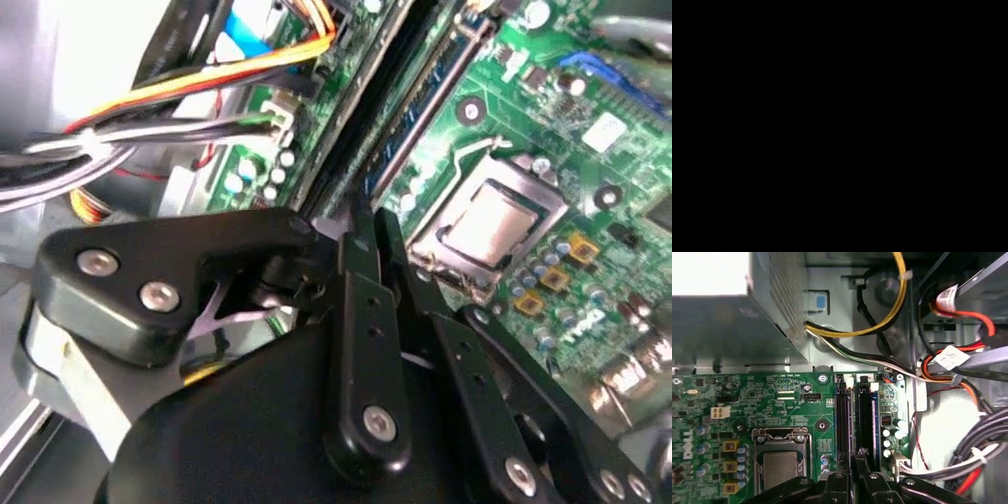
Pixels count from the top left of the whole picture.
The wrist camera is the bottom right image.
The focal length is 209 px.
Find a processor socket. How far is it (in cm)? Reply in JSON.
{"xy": [779, 464], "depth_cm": 18.4}
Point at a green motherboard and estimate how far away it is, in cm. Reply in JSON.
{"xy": [777, 400], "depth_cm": 19.2}
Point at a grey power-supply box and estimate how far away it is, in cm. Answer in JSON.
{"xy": [725, 321], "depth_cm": 7.3}
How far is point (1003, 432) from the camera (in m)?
0.140
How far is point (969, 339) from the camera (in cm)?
20.7
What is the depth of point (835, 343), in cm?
18.5
